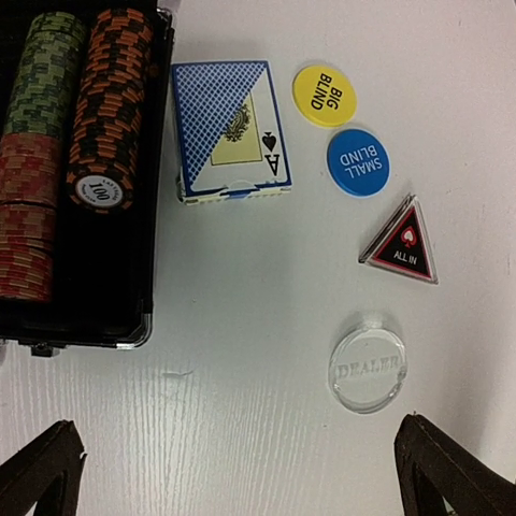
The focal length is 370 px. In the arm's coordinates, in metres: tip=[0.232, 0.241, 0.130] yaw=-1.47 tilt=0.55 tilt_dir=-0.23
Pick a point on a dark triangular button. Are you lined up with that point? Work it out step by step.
Dark triangular button: pixel (401, 243)
Spot straight below the gripper: (195, 354)
Offset right in the picture ≈ 0.148 m
Offset up in the picture ≈ 0.070 m
Picture right, in the arm's axes = (cos(yaw), sin(yaw)) = (cos(-1.47), sin(-1.47)) = (0.101, -0.995)
Picture up, in the arm's axes = (-sin(yaw), cos(yaw)) = (0.995, 0.101)
Move = offset right · picture right + offset up · picture up = 0.148 · (0.101, -0.995) + 0.070 · (0.995, 0.101) = (0.085, -0.140) m
Target = tip + move = (0.232, 0.241) + (0.085, -0.140) = (0.317, 0.101) m
Length of the move = √(0.085² + (-0.140)²) = 0.164 m
Lined up (within 0.02 m)? 0.164 ≥ 0.02, so no
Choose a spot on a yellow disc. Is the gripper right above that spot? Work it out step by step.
Yellow disc: pixel (326, 95)
Spot straight below the gripper: (195, 354)
Offset right in the picture ≈ 0.094 m
Offset up in the picture ≈ 0.179 m
Picture right, in the arm's axes = (cos(yaw), sin(yaw)) = (cos(-1.47), sin(-1.47)) = (0.101, -0.995)
Picture up, in the arm's axes = (-sin(yaw), cos(yaw)) = (0.995, 0.101)
Move = offset right · picture right + offset up · picture up = 0.094 · (0.101, -0.995) + 0.179 · (0.995, 0.101) = (0.188, -0.075) m
Target = tip + move = (0.232, 0.241) + (0.188, -0.075) = (0.420, 0.166) m
Length of the move = √(0.188² + (-0.075)²) = 0.202 m
Lined up (within 0.02 m)? 0.202 ≥ 0.02, so no
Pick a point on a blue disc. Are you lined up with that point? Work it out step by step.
Blue disc: pixel (357, 163)
Spot straight below the gripper: (195, 354)
Offset right in the picture ≈ 0.114 m
Offset up in the picture ≈ 0.127 m
Picture right, in the arm's axes = (cos(yaw), sin(yaw)) = (cos(-1.47), sin(-1.47)) = (0.101, -0.995)
Picture up, in the arm's axes = (-sin(yaw), cos(yaw)) = (0.995, 0.101)
Move = offset right · picture right + offset up · picture up = 0.114 · (0.101, -0.995) + 0.127 · (0.995, 0.101) = (0.138, -0.101) m
Target = tip + move = (0.232, 0.241) + (0.138, -0.101) = (0.370, 0.140) m
Length of the move = √(0.138² + (-0.101)²) = 0.171 m
Lined up (within 0.02 m)? 0.171 ≥ 0.02, so no
